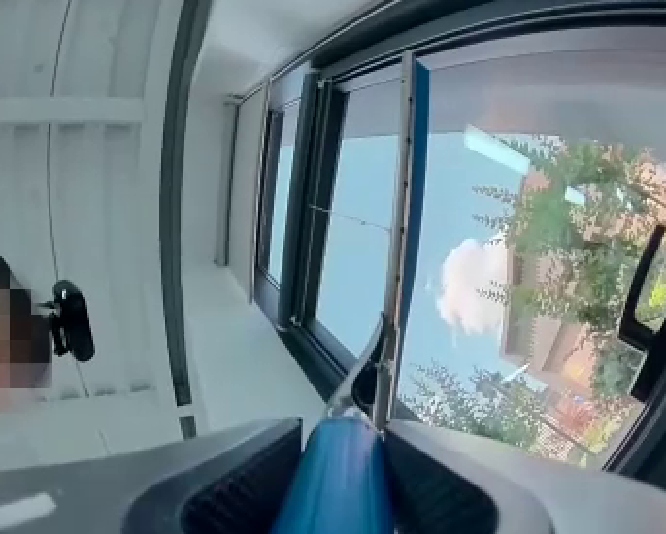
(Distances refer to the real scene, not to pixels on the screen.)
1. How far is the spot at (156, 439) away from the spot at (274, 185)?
approx 1946 mm
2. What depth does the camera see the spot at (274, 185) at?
I'd estimate 1287 mm.
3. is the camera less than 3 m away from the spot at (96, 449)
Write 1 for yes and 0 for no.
1
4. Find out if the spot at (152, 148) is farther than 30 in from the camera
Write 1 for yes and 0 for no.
1
